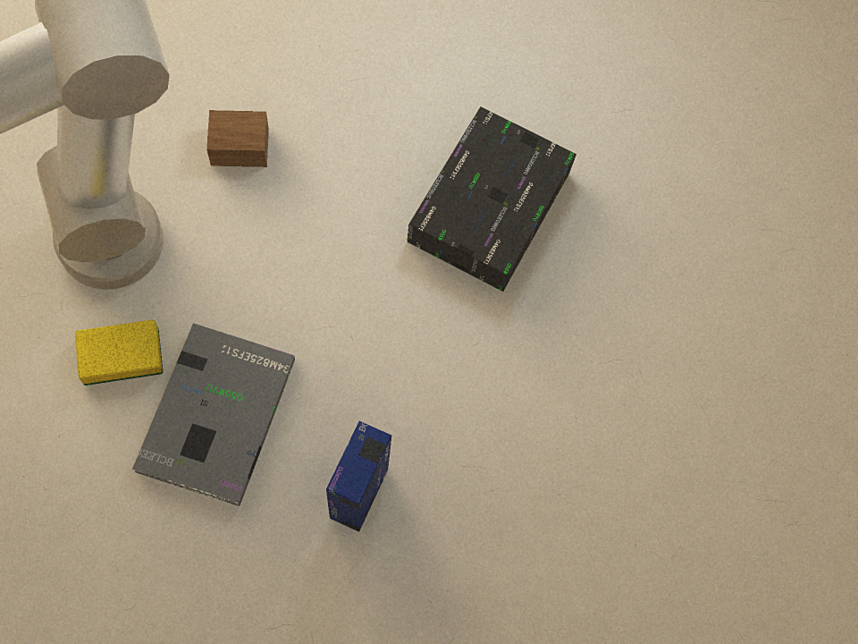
| distance camera to the book at <214, 414> | 1.5 metres |
| measured depth of the block at <238, 139> | 1.6 metres |
| depth to the spot at pixel <179, 437> | 1.4 metres |
| camera range gap the spot at pixel <498, 283> over the box at <358, 476> | 0.3 metres |
| measured distance the block at <238, 139> to the book at <214, 414> | 0.4 metres |
| the spot at pixel <278, 467> distance to camera | 1.5 metres |
| closer to viewer the spot at pixel <262, 457> vs the spot at pixel <685, 63> | the spot at pixel <262, 457> |
| the spot at pixel <278, 467>–the box at <358, 476> distance | 0.2 metres |
